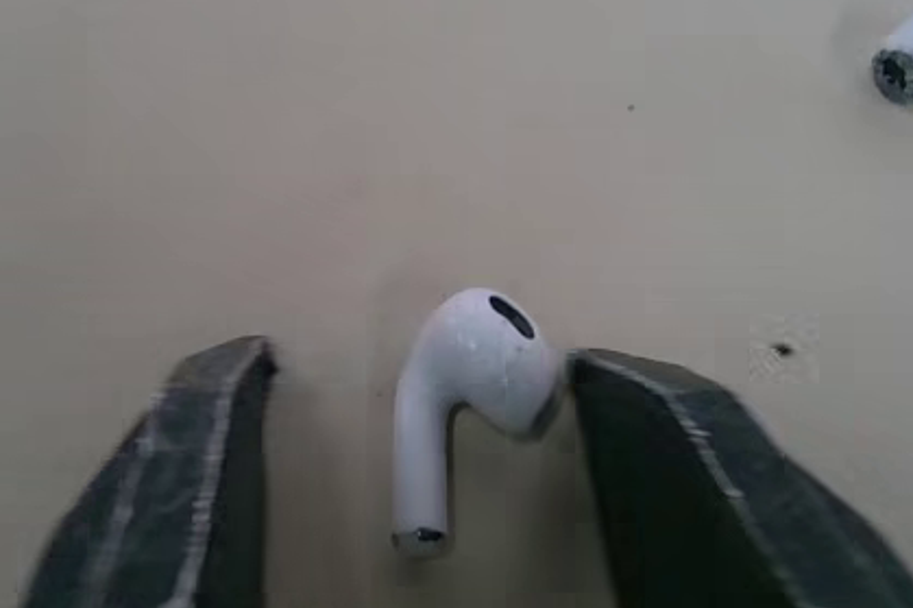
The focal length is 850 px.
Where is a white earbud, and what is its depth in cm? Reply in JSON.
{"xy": [458, 397], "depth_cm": 9.6}
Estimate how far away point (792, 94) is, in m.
0.131
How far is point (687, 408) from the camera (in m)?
0.075
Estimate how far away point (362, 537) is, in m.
0.097
